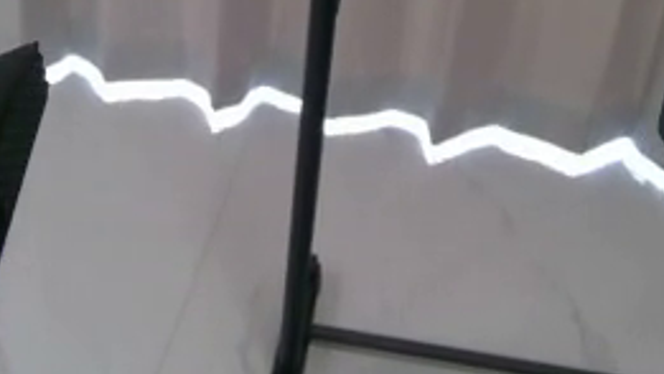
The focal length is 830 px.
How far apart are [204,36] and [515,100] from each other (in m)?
0.475

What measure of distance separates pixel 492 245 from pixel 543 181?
0.570 feet

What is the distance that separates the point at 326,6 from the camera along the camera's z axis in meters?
0.704

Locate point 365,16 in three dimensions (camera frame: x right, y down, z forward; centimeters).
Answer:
(4.9, -25.3, 121.0)

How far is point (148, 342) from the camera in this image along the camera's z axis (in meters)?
1.046

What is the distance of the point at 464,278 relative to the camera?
1192mm

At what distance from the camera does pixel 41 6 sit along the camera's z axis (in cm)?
126.2

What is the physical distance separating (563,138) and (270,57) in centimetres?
46.9

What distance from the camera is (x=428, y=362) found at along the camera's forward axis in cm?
107.1

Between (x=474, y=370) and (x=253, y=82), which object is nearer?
(x=474, y=370)

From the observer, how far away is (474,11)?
1169mm

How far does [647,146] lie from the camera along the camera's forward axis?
130.8 centimetres

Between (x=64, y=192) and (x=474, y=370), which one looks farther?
(x=64, y=192)

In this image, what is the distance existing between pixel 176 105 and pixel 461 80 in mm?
476

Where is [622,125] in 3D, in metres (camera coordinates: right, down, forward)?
(0.428, -0.093, 1.243)

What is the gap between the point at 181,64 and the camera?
1.266 meters

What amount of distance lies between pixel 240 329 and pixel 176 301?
95 mm

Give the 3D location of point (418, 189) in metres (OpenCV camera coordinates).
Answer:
(0.135, 0.001, 1.314)

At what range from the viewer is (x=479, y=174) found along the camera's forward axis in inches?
53.26

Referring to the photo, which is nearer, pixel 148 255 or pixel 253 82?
pixel 148 255

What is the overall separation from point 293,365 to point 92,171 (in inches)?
18.64
